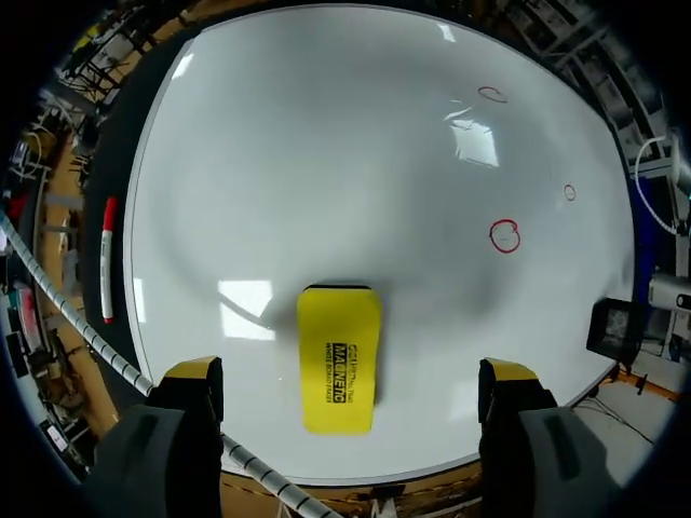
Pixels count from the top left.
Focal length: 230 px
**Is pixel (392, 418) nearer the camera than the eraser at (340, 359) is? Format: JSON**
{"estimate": false}

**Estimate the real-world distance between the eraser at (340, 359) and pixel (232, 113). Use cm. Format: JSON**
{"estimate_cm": 21.2}

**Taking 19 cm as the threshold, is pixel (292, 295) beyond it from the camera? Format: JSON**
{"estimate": false}

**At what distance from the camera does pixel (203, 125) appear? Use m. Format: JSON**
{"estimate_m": 0.143}

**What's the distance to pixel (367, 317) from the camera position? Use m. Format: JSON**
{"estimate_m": 0.133}

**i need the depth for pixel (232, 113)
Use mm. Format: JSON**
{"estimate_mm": 145}

